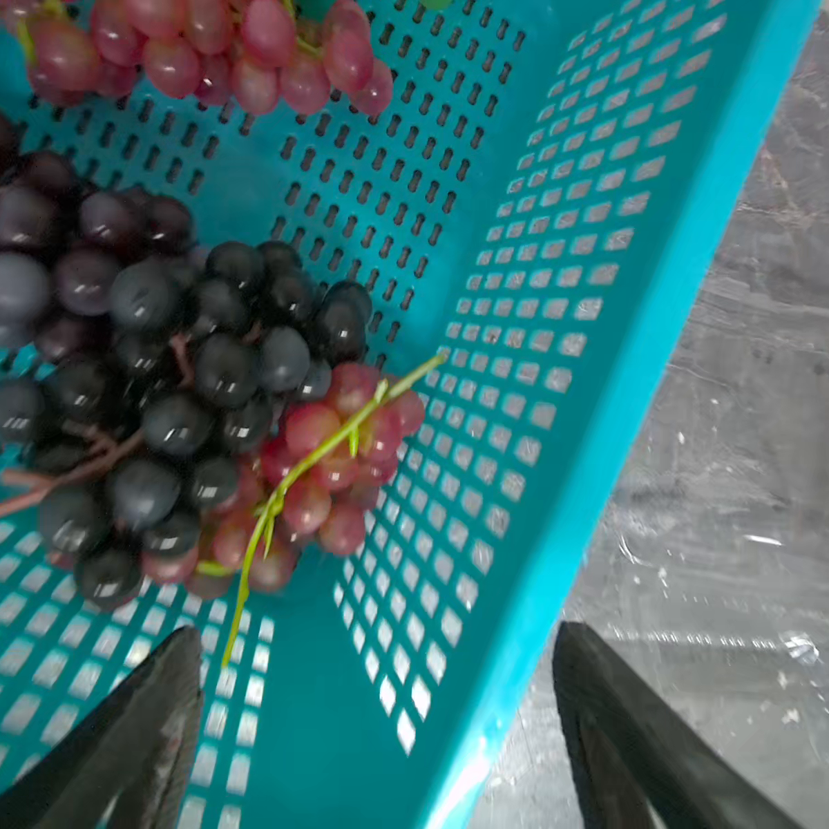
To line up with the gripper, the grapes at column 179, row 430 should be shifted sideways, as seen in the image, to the right.
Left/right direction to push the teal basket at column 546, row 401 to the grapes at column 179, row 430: left.
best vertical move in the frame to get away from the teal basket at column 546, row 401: down
